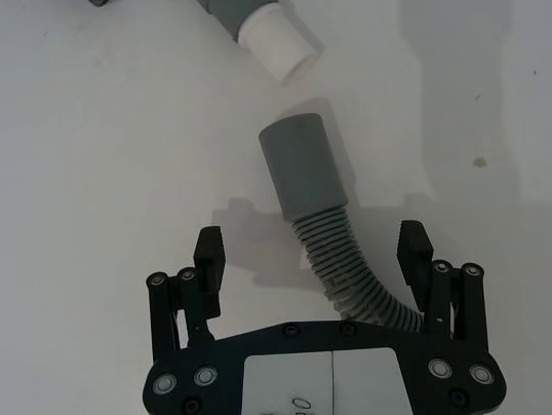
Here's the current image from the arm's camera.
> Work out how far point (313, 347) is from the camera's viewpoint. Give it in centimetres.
10.8 centimeters
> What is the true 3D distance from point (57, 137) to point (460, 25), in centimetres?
20.5 centimeters
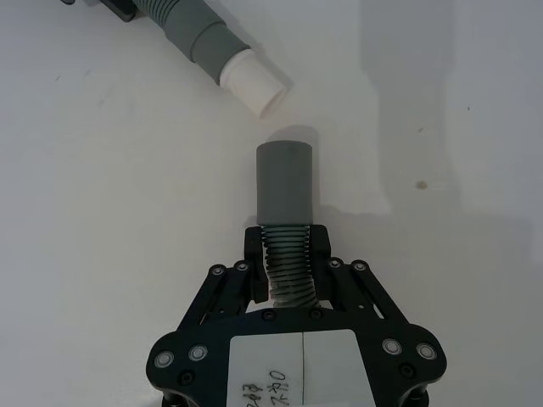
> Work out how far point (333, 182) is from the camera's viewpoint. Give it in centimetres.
18.0 centimeters
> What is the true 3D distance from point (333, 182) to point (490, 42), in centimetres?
10.8 centimeters
